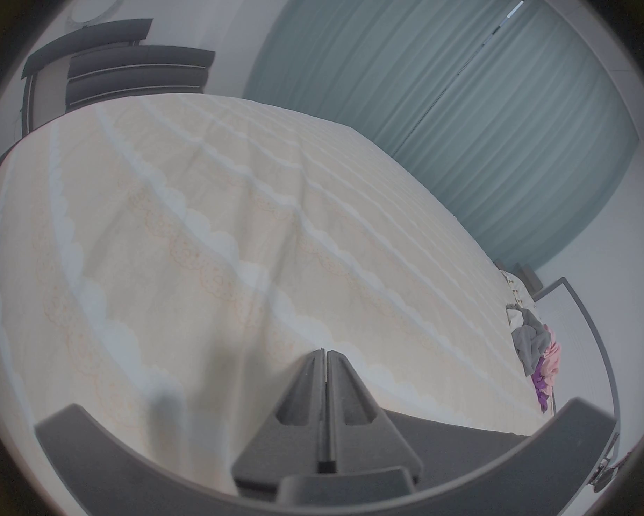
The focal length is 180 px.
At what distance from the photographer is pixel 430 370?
0.425 ft

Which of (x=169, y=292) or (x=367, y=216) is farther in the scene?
(x=367, y=216)

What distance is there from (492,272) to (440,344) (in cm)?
91.8

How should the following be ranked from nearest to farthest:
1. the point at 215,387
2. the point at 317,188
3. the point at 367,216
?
the point at 215,387, the point at 317,188, the point at 367,216

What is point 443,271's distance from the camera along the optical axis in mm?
276

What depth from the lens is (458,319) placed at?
8.27 inches

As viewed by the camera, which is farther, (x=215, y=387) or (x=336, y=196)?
(x=336, y=196)

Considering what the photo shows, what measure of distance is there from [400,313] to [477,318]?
23.7 centimetres

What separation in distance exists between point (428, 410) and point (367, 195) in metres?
0.294

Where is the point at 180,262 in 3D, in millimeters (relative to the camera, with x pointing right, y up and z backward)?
(-80, -2, -87)

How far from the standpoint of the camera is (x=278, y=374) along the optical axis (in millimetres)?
81

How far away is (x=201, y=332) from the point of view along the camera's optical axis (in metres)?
0.074

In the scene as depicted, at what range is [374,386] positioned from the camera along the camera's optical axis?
0.100 meters

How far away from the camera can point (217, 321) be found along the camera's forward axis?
0.081 metres

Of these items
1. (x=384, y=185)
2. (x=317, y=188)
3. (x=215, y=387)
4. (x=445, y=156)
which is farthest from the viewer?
(x=445, y=156)

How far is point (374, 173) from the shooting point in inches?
16.94

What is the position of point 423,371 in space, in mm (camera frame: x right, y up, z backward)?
(86, -97, -125)

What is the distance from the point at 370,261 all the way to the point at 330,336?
9.5 cm

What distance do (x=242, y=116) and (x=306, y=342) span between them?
0.395 meters

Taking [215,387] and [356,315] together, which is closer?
[215,387]

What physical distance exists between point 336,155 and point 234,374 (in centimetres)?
40.5

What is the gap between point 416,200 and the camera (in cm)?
51.6

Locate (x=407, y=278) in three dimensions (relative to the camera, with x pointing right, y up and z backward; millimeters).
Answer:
(100, -24, -199)
